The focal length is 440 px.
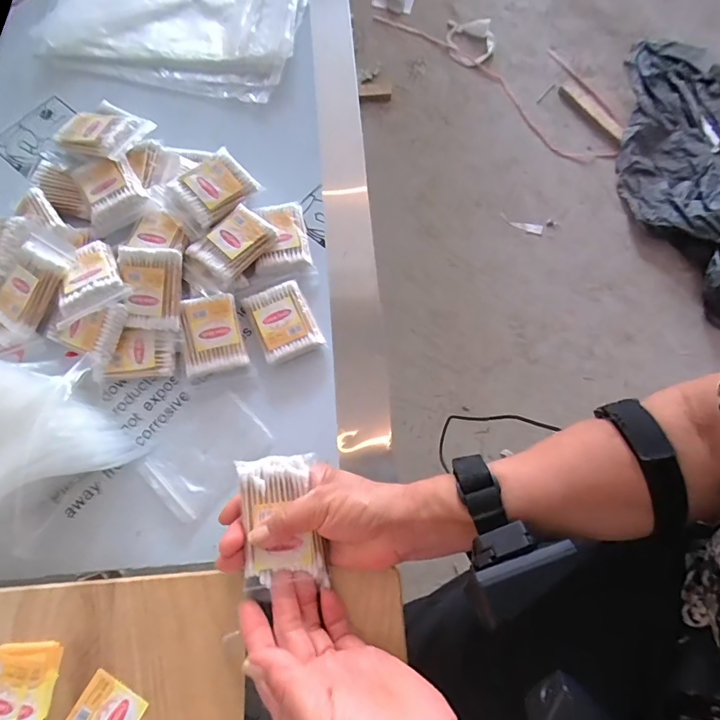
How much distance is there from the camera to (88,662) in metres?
0.309

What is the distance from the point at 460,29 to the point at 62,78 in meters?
1.068

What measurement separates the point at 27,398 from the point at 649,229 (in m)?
1.170

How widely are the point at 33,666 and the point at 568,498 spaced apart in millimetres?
375

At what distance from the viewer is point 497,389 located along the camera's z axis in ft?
2.986

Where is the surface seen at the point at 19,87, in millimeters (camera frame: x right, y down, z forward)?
(-394, -316, 505)

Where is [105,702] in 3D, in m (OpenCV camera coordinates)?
(-0.171, 0.231, 0.303)

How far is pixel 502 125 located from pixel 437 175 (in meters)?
0.231

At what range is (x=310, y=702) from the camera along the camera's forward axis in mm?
227

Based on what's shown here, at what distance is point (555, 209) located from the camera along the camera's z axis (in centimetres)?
106.8

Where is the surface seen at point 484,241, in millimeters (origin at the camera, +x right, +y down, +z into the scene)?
(289, -276, 1011)

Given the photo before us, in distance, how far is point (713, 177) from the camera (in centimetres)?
102.3

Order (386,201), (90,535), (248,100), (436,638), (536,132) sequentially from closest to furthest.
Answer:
(436,638), (90,535), (248,100), (386,201), (536,132)

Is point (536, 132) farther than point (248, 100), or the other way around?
point (536, 132)

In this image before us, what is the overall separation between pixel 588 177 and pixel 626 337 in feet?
1.394

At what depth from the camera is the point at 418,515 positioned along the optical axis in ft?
0.989

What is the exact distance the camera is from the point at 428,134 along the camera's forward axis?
1063 mm

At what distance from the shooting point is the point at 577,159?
3.589 ft

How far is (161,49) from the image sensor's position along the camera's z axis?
0.525 metres

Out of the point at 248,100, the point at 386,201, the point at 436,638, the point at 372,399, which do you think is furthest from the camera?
the point at 386,201

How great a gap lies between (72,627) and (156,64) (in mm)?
585

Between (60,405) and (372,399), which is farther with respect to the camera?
(372,399)

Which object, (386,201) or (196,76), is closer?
(196,76)
